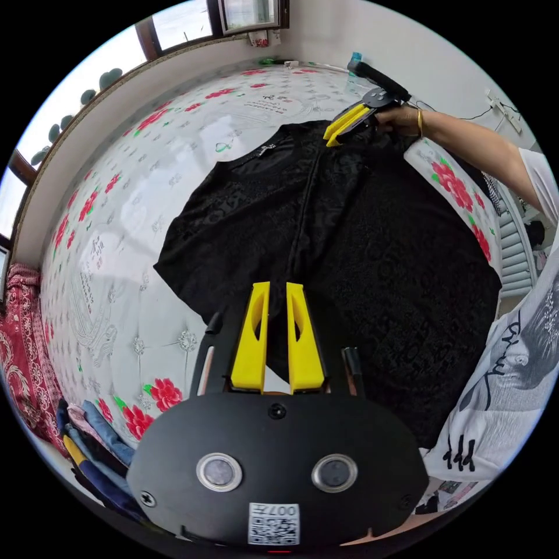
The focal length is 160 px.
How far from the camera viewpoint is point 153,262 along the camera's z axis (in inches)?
9.13

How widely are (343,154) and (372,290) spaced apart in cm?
27.9

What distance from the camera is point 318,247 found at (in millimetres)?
225

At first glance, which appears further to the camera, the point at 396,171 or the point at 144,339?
the point at 396,171

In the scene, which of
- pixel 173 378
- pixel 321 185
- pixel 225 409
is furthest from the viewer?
pixel 321 185

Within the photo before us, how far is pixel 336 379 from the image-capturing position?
0.061 meters

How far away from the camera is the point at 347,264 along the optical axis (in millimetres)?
219

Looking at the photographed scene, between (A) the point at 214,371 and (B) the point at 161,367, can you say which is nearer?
(A) the point at 214,371

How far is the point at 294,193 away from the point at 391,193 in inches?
7.45

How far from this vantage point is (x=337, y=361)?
68mm

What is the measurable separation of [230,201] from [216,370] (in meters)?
0.256

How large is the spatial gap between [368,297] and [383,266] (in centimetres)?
5.5

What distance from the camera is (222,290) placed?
0.707 ft

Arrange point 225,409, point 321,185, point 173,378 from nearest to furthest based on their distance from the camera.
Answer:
point 225,409 < point 173,378 < point 321,185

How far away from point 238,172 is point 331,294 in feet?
0.876

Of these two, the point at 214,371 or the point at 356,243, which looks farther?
the point at 356,243

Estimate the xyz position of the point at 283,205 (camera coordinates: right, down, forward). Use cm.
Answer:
(0.2, -12.1, 23.9)

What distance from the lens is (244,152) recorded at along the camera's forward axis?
0.894 feet

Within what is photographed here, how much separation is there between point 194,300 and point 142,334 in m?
0.128

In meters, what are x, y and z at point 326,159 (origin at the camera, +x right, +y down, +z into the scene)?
(0.086, -0.240, 0.259)

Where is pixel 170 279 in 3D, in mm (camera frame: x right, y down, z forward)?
(-171, -5, 218)

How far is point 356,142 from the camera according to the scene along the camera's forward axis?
0.261 metres

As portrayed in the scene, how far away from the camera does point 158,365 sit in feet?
0.658
